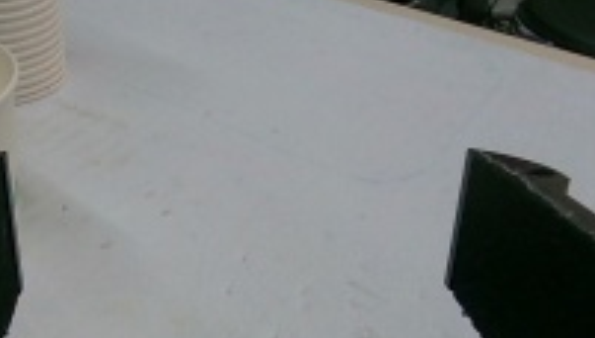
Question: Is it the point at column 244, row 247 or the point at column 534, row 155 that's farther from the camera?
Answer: The point at column 534, row 155

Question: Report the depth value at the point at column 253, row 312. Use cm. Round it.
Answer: 23 centimetres

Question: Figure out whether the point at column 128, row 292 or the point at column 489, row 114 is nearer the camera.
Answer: The point at column 128, row 292

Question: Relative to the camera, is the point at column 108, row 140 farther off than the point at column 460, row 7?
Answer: No

